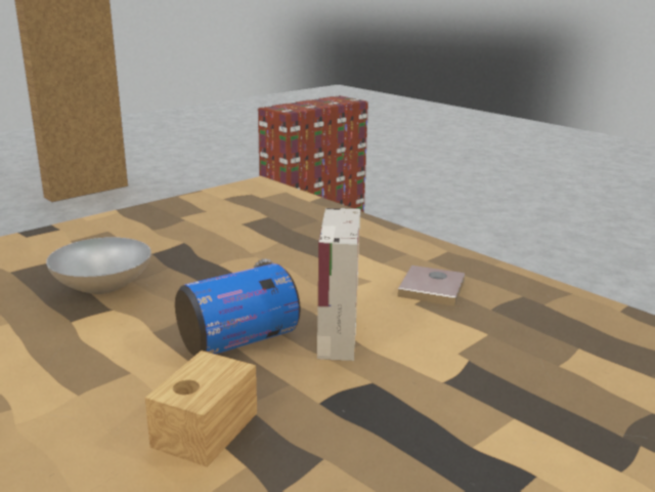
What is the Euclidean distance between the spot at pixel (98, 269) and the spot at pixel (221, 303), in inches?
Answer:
10.8 inches
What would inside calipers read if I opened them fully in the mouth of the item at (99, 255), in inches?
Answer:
4.6 inches
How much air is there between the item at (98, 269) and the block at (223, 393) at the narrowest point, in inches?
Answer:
8.6 inches
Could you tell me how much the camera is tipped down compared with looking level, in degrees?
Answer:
22°
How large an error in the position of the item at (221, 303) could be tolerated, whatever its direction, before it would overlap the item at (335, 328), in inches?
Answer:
0.8 inches
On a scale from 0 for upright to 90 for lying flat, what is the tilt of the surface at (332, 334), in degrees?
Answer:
0°
